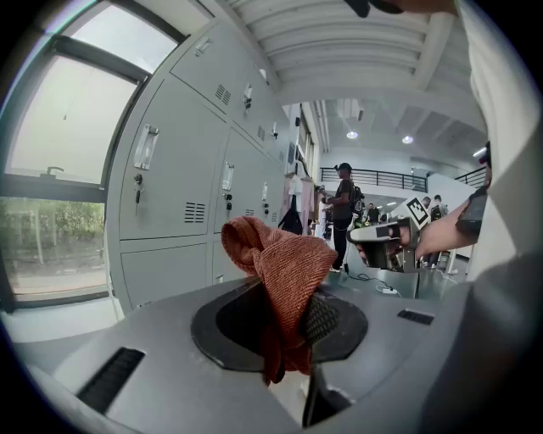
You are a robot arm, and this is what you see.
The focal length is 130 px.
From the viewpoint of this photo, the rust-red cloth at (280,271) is 0.09 meters away.
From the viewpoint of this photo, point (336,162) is 5.15 meters away.
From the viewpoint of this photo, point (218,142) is 0.39 meters away.
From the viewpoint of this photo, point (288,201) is 1.64 meters away.
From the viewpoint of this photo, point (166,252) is 0.28 meters away.
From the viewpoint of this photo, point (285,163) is 0.93 meters away.
